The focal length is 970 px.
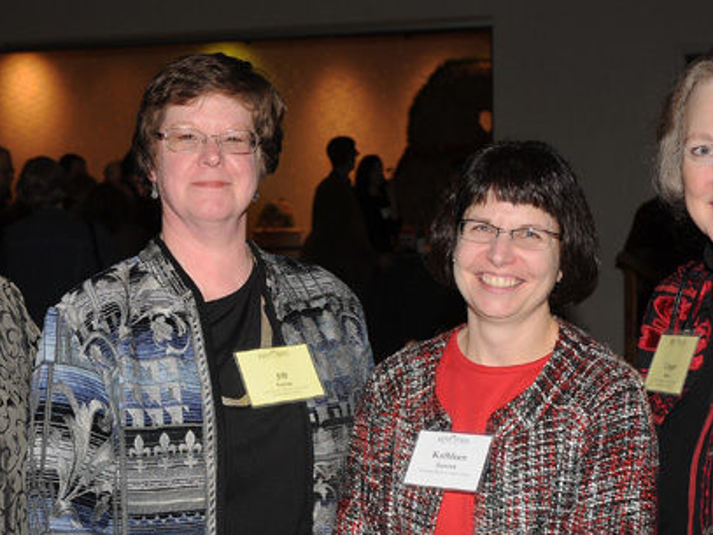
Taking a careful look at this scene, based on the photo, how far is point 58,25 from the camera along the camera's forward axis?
8.26 meters

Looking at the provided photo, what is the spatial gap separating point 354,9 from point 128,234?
2849mm

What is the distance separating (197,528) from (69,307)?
0.52 meters

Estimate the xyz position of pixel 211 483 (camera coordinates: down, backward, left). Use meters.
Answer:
(0.43, -1.94, 0.29)

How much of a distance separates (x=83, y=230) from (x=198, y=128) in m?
2.92

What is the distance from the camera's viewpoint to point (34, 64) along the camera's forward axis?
9171mm

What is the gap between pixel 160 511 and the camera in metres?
1.93

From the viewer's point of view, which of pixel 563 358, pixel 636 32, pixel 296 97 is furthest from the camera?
pixel 296 97

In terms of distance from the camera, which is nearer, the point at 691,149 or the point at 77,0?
the point at 691,149

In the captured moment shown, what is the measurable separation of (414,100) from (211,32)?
6.27 ft

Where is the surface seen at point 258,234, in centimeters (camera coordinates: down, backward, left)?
(-31, -886, 90)

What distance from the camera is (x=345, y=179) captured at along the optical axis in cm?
678

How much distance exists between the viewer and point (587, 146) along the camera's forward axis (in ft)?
23.8

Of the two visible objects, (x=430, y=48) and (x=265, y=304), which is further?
(x=430, y=48)

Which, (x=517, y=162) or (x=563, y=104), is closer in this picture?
(x=517, y=162)

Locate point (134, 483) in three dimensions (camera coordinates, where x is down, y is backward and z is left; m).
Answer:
(0.43, -1.92, 0.45)

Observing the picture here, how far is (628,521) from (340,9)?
6.42m

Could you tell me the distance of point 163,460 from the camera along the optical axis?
6.36ft

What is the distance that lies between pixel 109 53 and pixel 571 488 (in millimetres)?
8079

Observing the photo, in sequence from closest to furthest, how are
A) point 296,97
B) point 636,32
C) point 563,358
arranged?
point 563,358 → point 636,32 → point 296,97

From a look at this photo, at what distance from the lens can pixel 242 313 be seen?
7.03 feet

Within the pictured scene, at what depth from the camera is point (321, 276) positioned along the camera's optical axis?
7.55 feet

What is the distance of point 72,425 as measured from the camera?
74.7 inches
